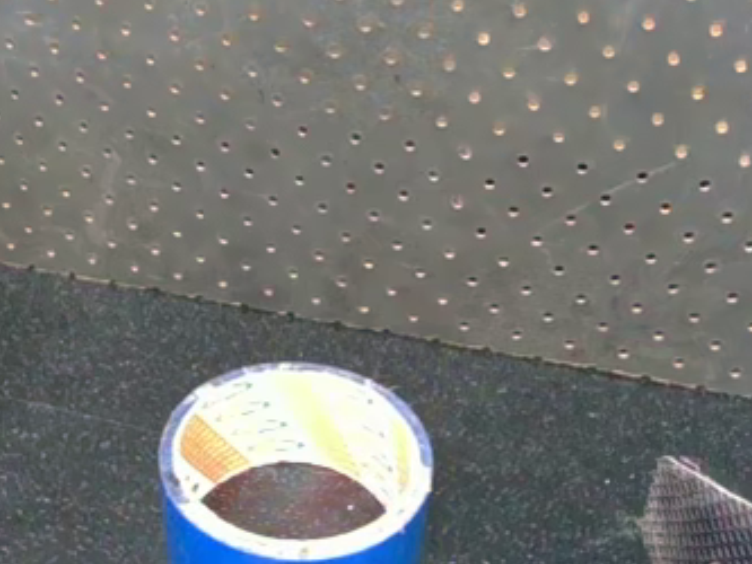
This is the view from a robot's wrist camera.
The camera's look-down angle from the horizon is 33°.
